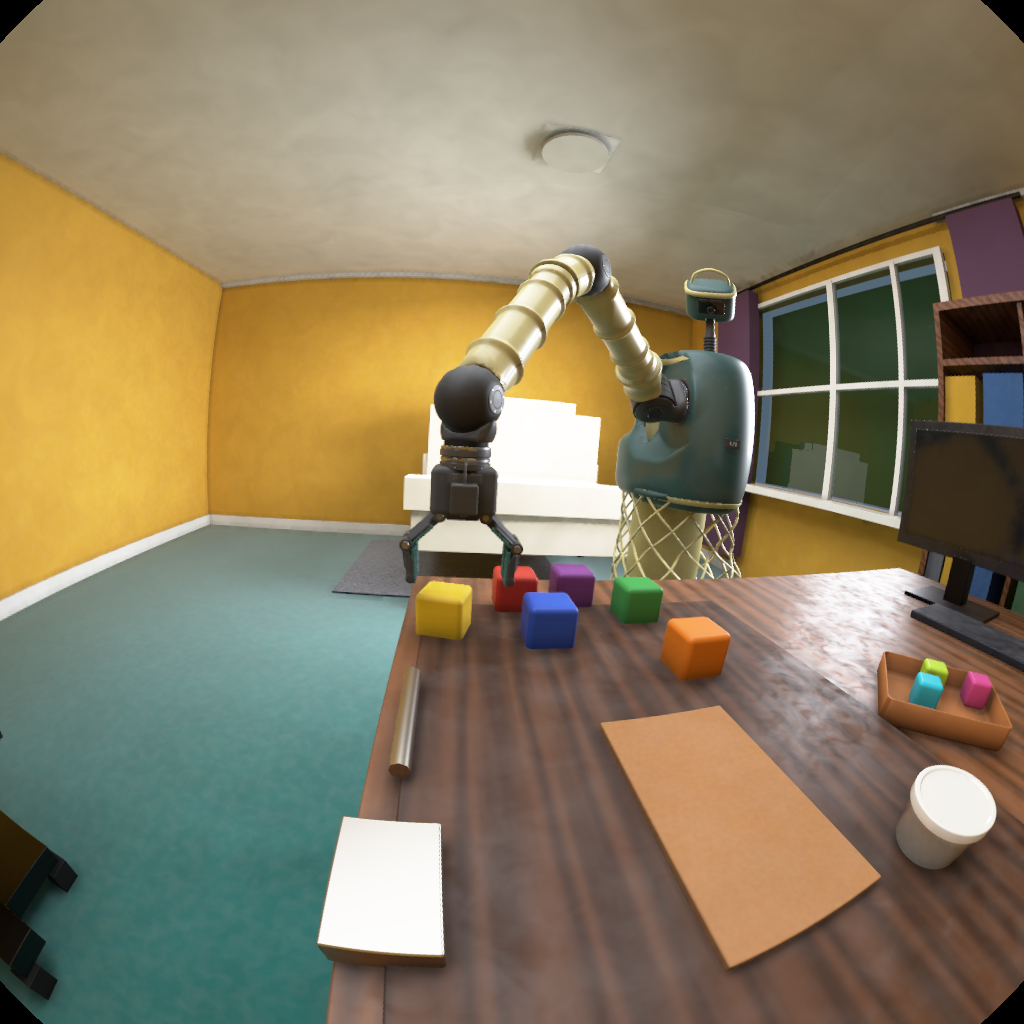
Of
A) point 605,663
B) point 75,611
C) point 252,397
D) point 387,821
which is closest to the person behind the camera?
point 387,821

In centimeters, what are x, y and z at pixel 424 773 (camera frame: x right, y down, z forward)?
(-7.0, 20.8, 28.4)

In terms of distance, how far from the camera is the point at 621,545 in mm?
1429

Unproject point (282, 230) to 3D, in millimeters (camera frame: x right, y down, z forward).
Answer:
(-1856, -2276, 2489)

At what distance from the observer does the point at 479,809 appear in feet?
0.826

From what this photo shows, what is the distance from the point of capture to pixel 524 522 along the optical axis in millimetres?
2400

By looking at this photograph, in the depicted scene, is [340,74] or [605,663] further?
[340,74]

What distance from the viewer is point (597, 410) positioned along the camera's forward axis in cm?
420.4

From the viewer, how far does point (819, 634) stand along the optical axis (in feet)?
1.854

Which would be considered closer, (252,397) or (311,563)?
(311,563)

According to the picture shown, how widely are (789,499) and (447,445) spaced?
2833 mm

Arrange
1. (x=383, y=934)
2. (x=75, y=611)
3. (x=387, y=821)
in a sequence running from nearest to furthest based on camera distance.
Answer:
(x=383, y=934) → (x=387, y=821) → (x=75, y=611)

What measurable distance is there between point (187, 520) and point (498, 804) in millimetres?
4578

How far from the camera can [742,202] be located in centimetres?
182.6

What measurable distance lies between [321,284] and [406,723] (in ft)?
14.926

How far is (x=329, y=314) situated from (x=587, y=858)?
4546 mm

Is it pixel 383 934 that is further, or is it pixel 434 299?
pixel 434 299

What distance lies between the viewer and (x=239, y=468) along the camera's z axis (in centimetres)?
380.5

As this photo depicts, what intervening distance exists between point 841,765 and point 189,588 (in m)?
3.108

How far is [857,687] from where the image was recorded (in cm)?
39.2

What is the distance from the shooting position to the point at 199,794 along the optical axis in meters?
0.779

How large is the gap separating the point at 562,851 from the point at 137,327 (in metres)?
4.110

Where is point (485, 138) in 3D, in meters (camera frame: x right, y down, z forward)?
(-0.142, -2.007, 1.615)
